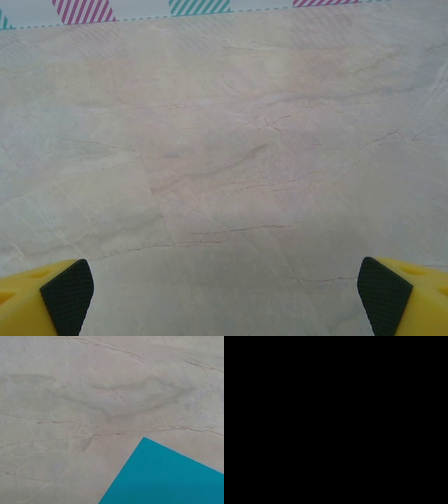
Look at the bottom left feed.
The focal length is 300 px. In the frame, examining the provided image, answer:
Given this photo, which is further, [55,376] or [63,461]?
[55,376]

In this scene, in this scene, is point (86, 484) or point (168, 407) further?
point (168, 407)

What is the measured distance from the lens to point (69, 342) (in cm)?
24.2

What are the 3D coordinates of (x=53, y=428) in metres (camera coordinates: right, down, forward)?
(-0.036, 0.006, 0.188)

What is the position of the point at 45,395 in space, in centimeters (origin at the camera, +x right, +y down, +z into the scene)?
(-4.4, -1.6, 20.6)

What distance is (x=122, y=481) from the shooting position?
16.3 cm

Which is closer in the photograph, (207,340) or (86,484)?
(86,484)

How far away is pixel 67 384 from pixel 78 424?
0.119 ft

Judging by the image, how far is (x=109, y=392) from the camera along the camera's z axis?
20.6 centimetres

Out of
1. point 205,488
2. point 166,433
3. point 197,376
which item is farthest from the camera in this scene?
point 197,376

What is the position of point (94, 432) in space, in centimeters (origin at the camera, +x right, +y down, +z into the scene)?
(-1.1, 0.8, 18.5)

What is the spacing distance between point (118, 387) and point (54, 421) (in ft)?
0.17

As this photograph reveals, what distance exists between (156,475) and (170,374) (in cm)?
8.4

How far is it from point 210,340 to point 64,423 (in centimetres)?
13.8

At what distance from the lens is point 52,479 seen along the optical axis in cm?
16.6

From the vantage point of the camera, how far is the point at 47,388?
8.29 inches

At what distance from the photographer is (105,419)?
0.19 meters

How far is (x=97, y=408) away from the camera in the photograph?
0.648 ft

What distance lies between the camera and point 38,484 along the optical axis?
164mm

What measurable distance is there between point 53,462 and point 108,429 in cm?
3.9

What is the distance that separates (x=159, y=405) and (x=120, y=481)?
62 millimetres

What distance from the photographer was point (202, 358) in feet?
0.74

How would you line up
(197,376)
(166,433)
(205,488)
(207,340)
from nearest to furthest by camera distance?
(205,488) → (166,433) → (197,376) → (207,340)
